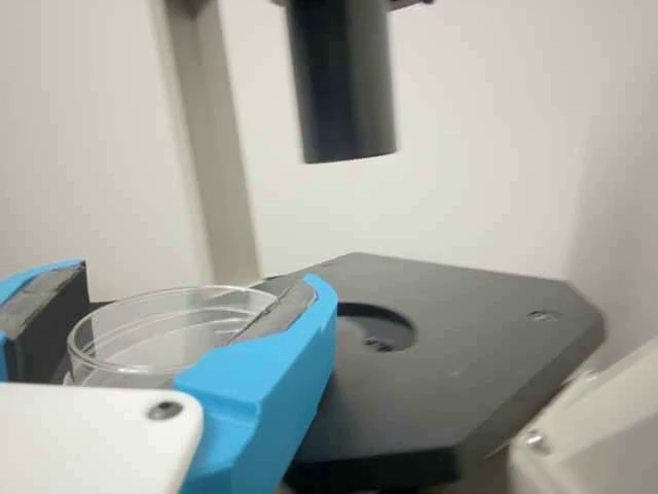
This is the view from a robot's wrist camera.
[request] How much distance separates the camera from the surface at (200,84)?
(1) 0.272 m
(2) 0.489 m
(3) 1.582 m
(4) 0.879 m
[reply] (1) 0.272 m
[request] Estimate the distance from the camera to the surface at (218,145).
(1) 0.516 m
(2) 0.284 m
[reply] (2) 0.284 m
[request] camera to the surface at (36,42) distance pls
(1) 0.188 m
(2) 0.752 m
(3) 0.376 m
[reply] (2) 0.752 m
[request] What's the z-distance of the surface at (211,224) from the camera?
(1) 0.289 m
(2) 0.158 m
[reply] (1) 0.289 m
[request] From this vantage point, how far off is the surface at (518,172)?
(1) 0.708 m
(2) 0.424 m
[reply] (2) 0.424 m
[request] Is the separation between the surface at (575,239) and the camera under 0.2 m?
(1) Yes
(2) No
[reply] (2) No
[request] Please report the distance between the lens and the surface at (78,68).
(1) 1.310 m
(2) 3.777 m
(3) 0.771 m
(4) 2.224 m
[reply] (3) 0.771 m
